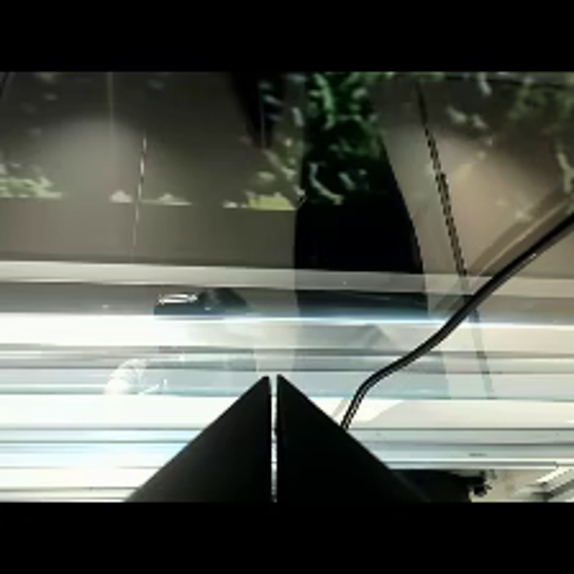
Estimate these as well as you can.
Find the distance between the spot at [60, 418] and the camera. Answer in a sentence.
It's about 50.3 centimetres away.
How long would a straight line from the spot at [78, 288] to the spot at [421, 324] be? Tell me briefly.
~25.9 centimetres
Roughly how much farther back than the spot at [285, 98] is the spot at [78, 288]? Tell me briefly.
Approximately 14.4 centimetres.
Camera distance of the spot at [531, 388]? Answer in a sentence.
It's about 50.5 centimetres away.
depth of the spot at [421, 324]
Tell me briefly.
Estimated at 45.7 centimetres.
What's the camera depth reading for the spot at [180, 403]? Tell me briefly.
49.7 centimetres, roughly.
